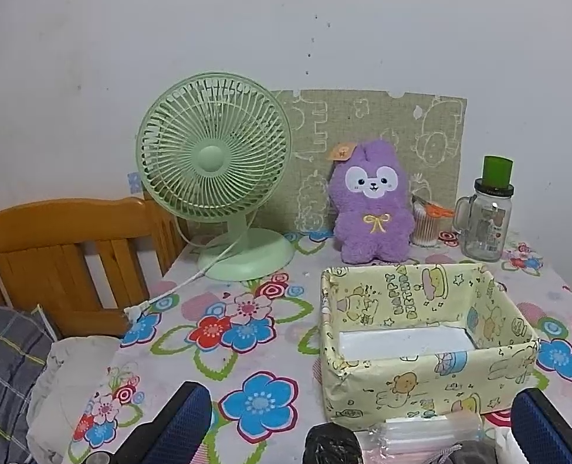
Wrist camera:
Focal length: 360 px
- Estimate the camera's range to the empty yellow box at [413, 382].
A. 475 mm
B. 265 mm
- B.
- Please compute the straight-line distance between pixel [224, 153] and pixel [481, 460].
A. 442 mm
B. 754 mm
- A.
- camera to pixel [419, 169] distance pls
A. 198 mm
B. 671 mm
C. 298 mm
D. 447 mm
- B.
- Range to pixel [346, 239]?
A. 300 mm
B. 605 mm
- B.
- What depth does the camera see pixel [481, 460] at?
A. 439 mm
B. 201 mm
C. 958 mm
D. 92 mm
- B.
- What distance separates pixel [224, 153] from the camera?
A. 114 mm
B. 230 mm
C. 463 mm
- C.
